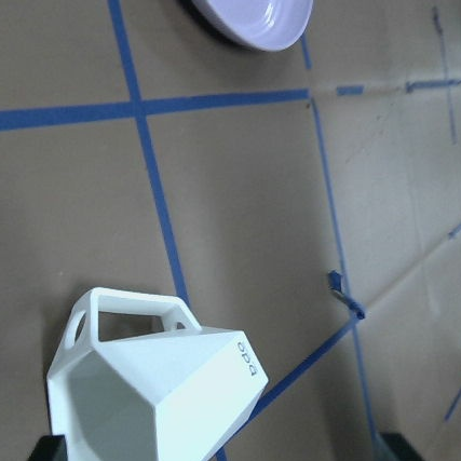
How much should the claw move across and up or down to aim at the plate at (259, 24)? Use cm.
right: 5.0 centimeters; up: 22.6 centimeters
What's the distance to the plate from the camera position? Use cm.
about 41.6 centimeters
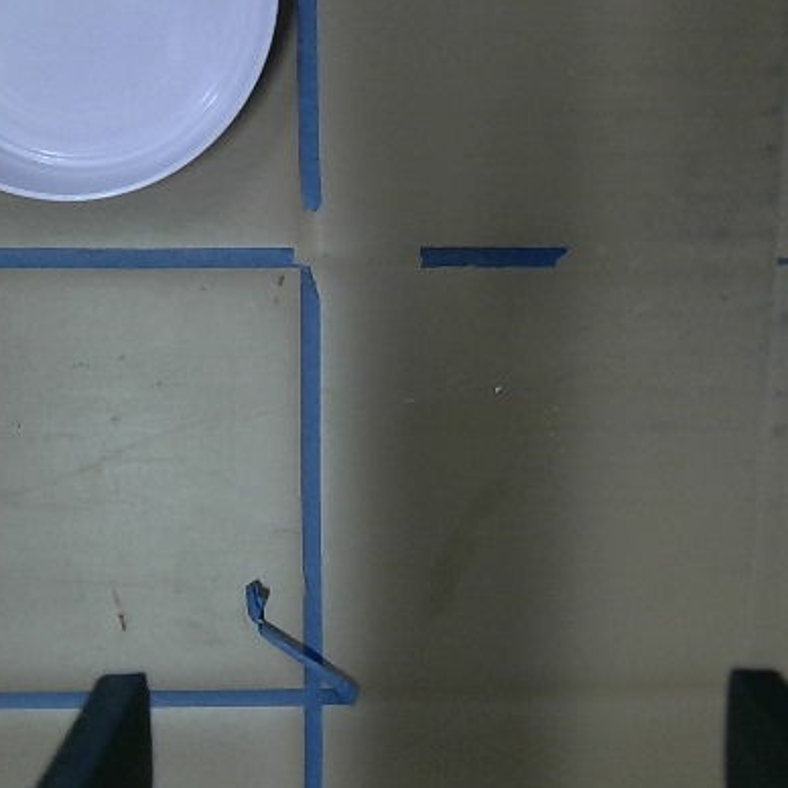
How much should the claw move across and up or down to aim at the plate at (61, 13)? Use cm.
left: 16.0 centimeters; up: 18.4 centimeters
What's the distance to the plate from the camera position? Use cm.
about 44.9 centimeters
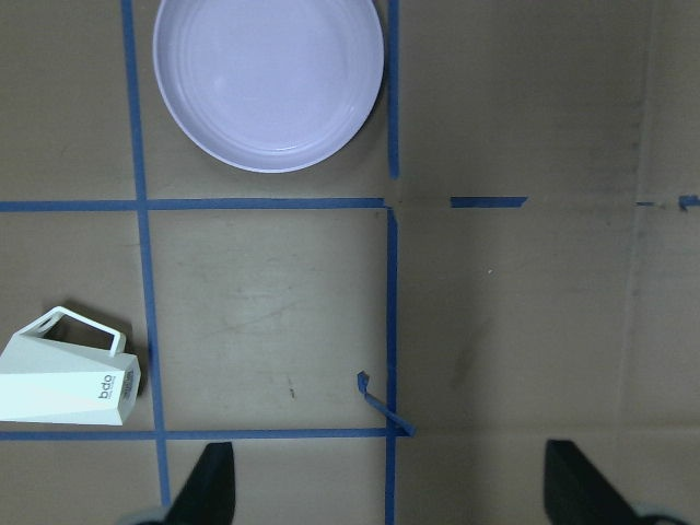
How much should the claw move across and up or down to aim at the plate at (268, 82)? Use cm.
left: 9.0 centimeters; up: 19.1 centimeters
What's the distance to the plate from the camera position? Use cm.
about 46.2 centimeters
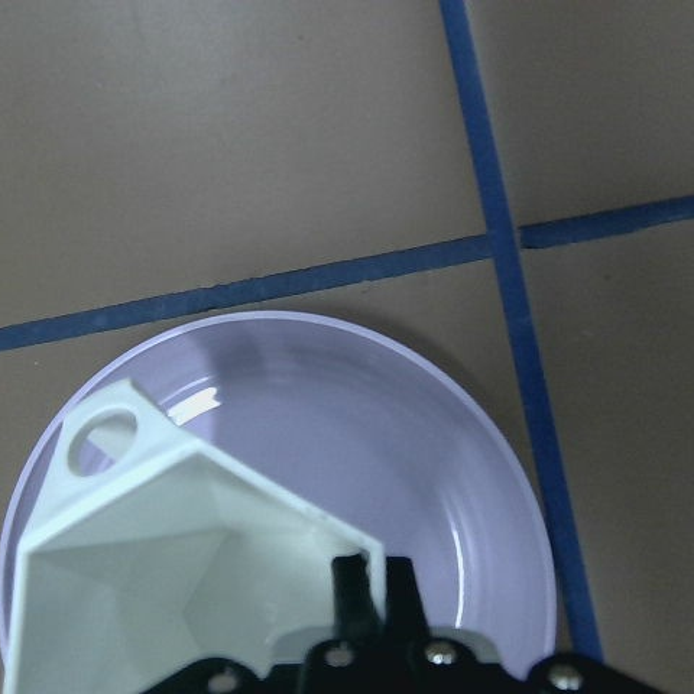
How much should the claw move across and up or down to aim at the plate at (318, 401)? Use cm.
left: 1.6 centimeters; up: 2.7 centimeters
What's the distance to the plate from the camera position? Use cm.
about 26.0 centimeters
